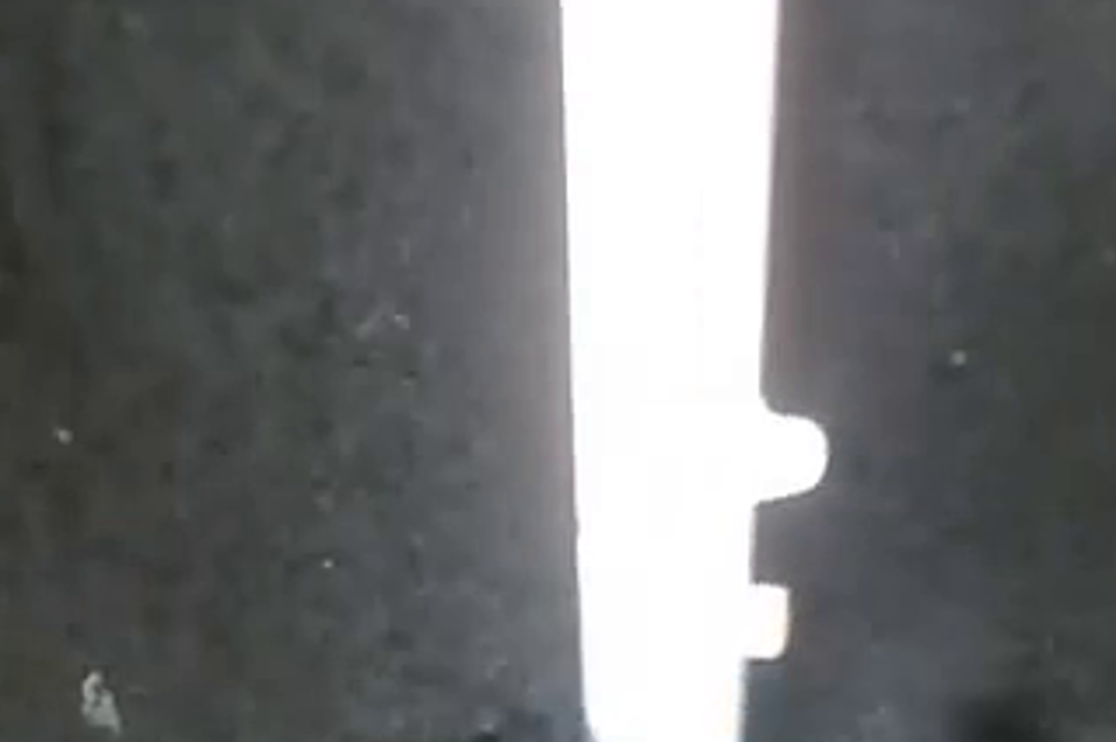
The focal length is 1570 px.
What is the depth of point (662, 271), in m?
0.11
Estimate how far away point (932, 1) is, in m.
0.10
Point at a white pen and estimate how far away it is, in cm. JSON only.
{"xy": [666, 253], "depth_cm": 10.9}
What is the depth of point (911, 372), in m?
0.11
